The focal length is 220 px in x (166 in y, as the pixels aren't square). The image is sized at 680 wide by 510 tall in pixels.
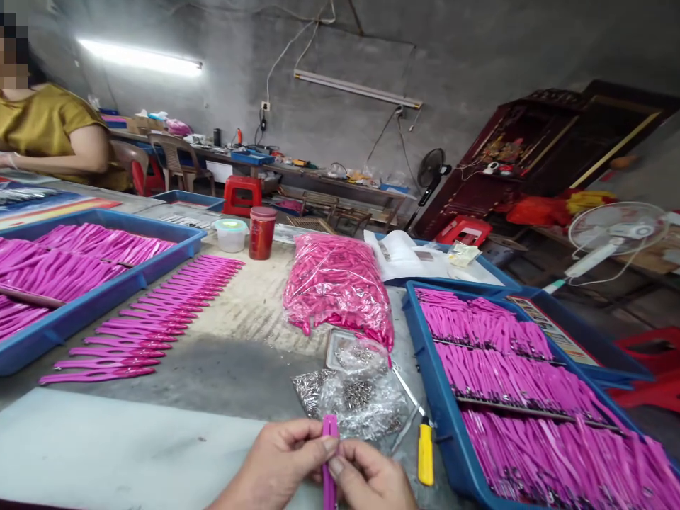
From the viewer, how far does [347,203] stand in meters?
3.111

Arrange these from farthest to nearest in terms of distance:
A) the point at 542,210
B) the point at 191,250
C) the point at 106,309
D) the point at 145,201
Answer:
the point at 542,210
the point at 145,201
the point at 191,250
the point at 106,309

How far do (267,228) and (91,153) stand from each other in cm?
86.9

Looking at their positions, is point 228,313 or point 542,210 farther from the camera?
point 542,210

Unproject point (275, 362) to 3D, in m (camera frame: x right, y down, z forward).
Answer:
(-0.108, 0.234, 0.353)

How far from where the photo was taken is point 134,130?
81.49 inches

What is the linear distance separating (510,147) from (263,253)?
276.5 centimetres

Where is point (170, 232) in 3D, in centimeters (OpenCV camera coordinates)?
(-45.0, -7.8, 55.1)

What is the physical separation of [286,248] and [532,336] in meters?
0.659

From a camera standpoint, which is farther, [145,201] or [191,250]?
[145,201]

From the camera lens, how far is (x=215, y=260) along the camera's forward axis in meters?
0.550

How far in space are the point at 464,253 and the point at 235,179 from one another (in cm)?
195.3

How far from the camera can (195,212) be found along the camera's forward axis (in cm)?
80.3

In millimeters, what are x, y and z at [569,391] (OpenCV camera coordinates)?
(367, 291, 376)

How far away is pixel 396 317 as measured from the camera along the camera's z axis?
1.763 ft

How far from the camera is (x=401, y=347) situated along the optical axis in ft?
1.491

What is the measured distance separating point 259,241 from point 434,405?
552mm

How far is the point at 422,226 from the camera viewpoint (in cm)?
290.8

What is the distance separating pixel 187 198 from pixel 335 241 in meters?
1.164

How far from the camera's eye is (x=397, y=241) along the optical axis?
30.12 inches

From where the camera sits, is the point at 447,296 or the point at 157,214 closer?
the point at 447,296

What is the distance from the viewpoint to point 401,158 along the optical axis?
2.423m

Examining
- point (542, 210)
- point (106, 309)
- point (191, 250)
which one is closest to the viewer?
point (106, 309)
